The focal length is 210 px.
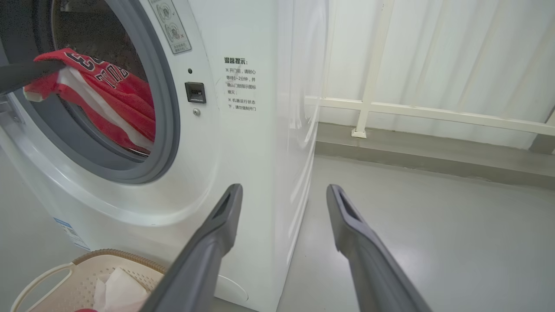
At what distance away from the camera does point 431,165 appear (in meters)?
1.03

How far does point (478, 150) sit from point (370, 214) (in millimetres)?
792

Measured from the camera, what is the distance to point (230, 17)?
186 mm

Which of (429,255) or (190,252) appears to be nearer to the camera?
(190,252)

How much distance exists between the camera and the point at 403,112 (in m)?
1.10

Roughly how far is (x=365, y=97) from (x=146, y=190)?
108.9 cm

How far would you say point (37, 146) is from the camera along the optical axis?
42.7 cm

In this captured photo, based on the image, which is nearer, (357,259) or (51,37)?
(357,259)

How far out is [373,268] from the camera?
0.07 m

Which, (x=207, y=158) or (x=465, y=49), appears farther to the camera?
(x=465, y=49)

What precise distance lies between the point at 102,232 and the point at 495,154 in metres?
1.65

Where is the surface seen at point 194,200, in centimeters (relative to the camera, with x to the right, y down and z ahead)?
(-13.8, 4.5, 35.7)

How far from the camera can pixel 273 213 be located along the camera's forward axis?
297 mm

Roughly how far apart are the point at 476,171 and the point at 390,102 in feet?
1.74

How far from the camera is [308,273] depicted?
0.61 meters

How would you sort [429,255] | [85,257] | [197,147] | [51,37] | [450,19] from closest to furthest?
[197,147] < [51,37] < [85,257] < [429,255] < [450,19]

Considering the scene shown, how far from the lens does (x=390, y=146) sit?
1110 millimetres

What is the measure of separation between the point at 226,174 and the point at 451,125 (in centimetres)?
137.7

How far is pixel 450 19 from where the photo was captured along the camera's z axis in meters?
0.88

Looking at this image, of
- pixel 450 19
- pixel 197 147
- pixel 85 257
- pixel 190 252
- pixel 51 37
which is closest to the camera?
pixel 190 252

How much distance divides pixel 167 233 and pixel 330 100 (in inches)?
41.87

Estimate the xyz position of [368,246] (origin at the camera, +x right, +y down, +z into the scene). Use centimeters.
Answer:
(3.2, 2.5, 7.3)

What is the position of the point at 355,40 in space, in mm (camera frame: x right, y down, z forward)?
(392, -664, 1040)
